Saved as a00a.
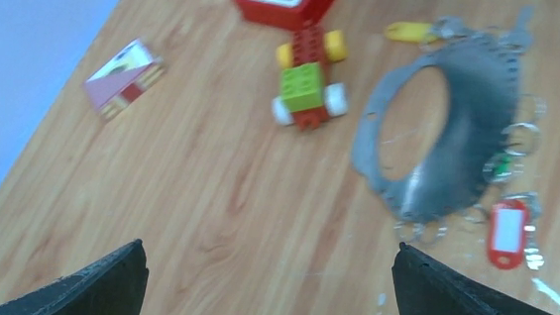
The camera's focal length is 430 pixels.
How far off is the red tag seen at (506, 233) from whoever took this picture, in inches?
11.4 inches
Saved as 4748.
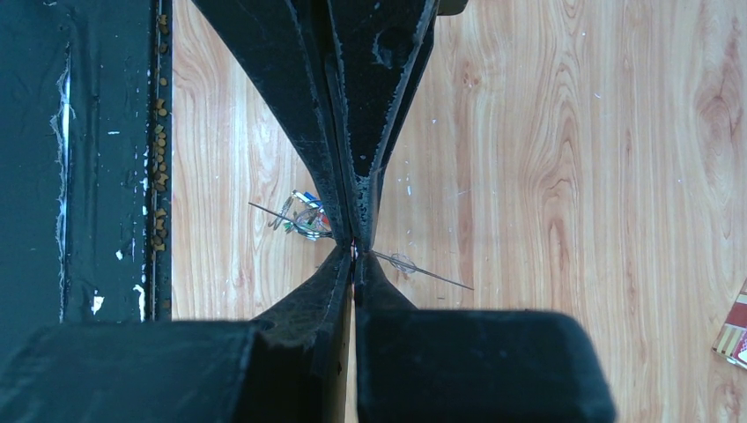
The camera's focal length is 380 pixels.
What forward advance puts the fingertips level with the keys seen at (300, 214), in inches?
5.2 inches
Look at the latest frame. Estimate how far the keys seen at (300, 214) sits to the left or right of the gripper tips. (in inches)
Left 2.2 inches
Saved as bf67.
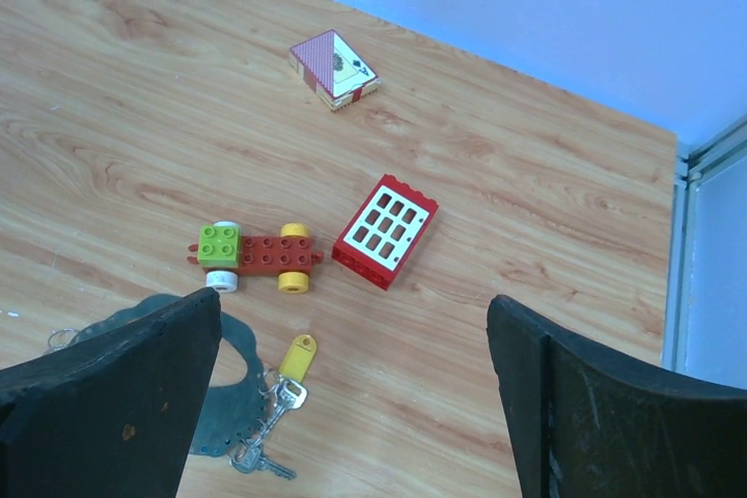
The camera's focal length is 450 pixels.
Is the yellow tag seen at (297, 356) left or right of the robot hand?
Left
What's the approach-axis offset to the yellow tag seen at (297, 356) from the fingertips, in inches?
3.8 inches
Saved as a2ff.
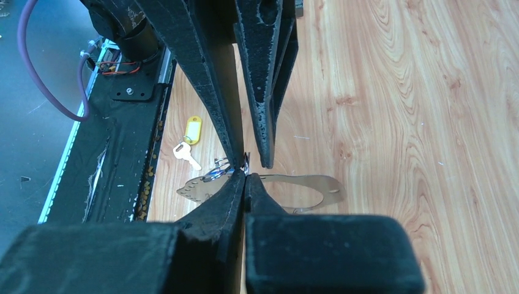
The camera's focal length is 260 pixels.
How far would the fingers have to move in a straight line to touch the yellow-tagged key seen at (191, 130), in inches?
10.8 inches
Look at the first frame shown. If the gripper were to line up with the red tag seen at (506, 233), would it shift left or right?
Right
